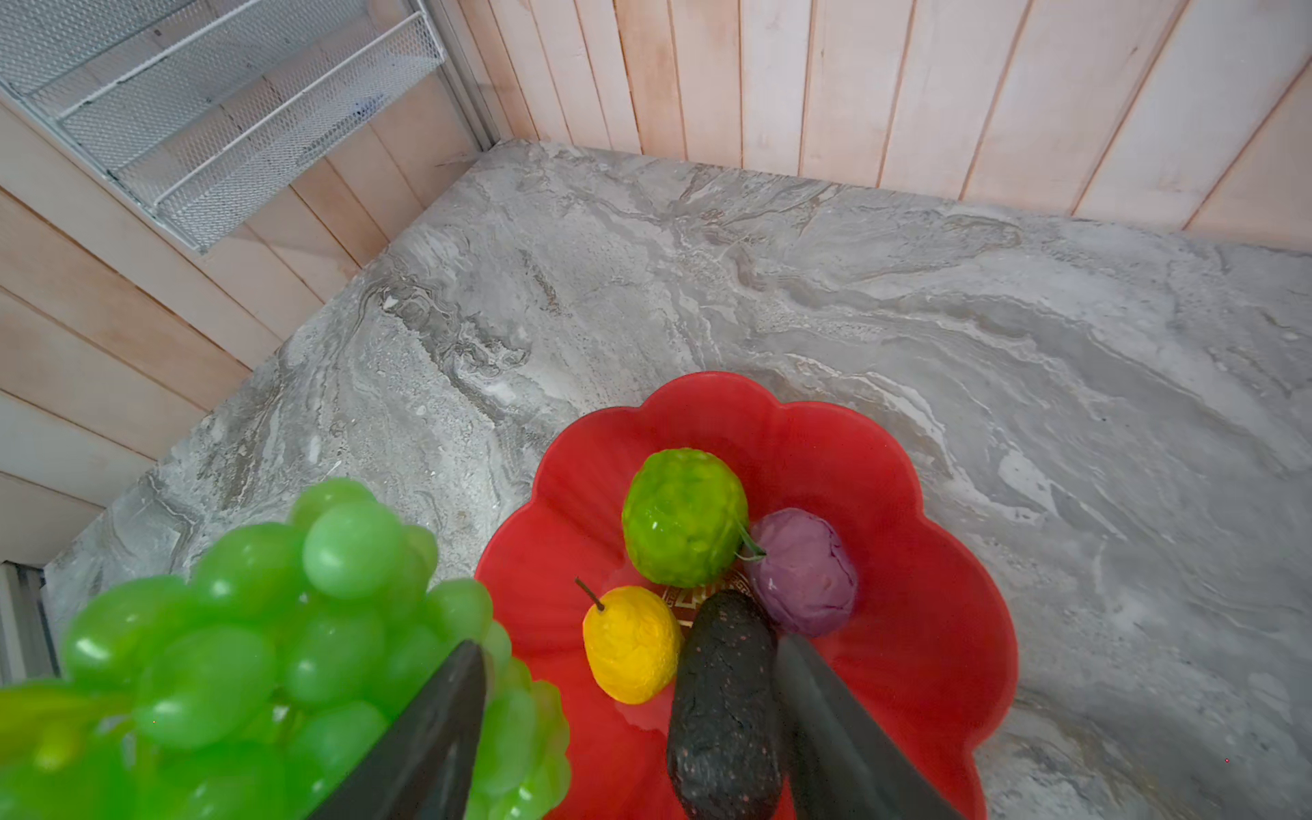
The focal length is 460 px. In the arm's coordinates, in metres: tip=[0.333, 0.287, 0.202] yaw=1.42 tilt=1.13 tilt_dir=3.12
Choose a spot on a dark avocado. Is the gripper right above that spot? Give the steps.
Dark avocado: at (723, 710)
Going straight down, the gripper lands at: (705, 716)
Error right in the image ≈ 0.008 m
Error up in the image ≈ 0.001 m
Image right, in the arm's axes = (cos(yaw), sin(yaw)) = (cos(1.42), sin(1.42)) = (0.150, 0.989)
Image up, in the arm's axes = (-sin(yaw), cos(yaw)) = (-0.989, 0.150)
Move = error right × image right + error up × image up = 0.008 × (0.150, 0.989) + 0.001 × (-0.989, 0.150) = (0.000, 0.008) m
Target = tip + move = (0.333, 0.287) + (0.000, 0.008) = (0.333, 0.295) m
Length of the move = √(0.000² + 0.008²) = 0.008 m
Lined up (within 0.02 m)? 0.008 < 0.02, so yes
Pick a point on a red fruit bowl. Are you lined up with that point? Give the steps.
Red fruit bowl: at (924, 637)
Going straight down, the gripper lands at: (705, 716)
Error right in the image ≈ 0.101 m
Error up in the image ≈ 0.026 m
Image right, in the arm's axes = (cos(yaw), sin(yaw)) = (cos(1.42), sin(1.42)) = (0.150, 0.989)
Image up, in the arm's axes = (-sin(yaw), cos(yaw)) = (-0.989, 0.150)
Move = error right × image right + error up × image up = 0.101 × (0.150, 0.989) + 0.026 × (-0.989, 0.150) = (-0.011, 0.104) m
Target = tip + move = (0.333, 0.287) + (-0.011, 0.104) = (0.322, 0.391) m
Length of the move = √((-0.011)² + 0.104²) = 0.105 m
Lined up (within 0.02 m)? 0.105 ≥ 0.02, so no
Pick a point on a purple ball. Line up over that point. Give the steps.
Purple ball: at (806, 571)
Going straight down, the gripper lands at: (705, 716)
Error right in the image ≈ 0.054 m
Error up in the image ≈ 0.052 m
Image right, in the arm's axes = (cos(yaw), sin(yaw)) = (cos(1.42), sin(1.42)) = (0.150, 0.989)
Image up, in the arm's axes = (-sin(yaw), cos(yaw)) = (-0.989, 0.150)
Move = error right × image right + error up × image up = 0.054 × (0.150, 0.989) + 0.052 × (-0.989, 0.150) = (-0.043, 0.061) m
Target = tip + move = (0.333, 0.287) + (-0.043, 0.061) = (0.290, 0.348) m
Length of the move = √((-0.043)² + 0.061²) = 0.075 m
Lined up before moving (within 0.02 m)? 0.075 ≥ 0.02, so no
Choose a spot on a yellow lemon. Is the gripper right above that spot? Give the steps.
Yellow lemon: at (633, 644)
Going straight down, the gripper lands at: (705, 716)
Error right in the image ≈ -0.033 m
Error up in the image ≈ 0.028 m
Image right, in the arm's axes = (cos(yaw), sin(yaw)) = (cos(1.42), sin(1.42)) = (0.150, 0.989)
Image up, in the arm's axes = (-sin(yaw), cos(yaw)) = (-0.989, 0.150)
Move = error right × image right + error up × image up = -0.033 × (0.150, 0.989) + 0.028 × (-0.989, 0.150) = (-0.033, -0.028) m
Target = tip + move = (0.333, 0.287) + (-0.033, -0.028) = (0.300, 0.259) m
Length of the move = √((-0.033)² + (-0.028)²) = 0.043 m
Lined up (within 0.02 m)? 0.043 ≥ 0.02, so no
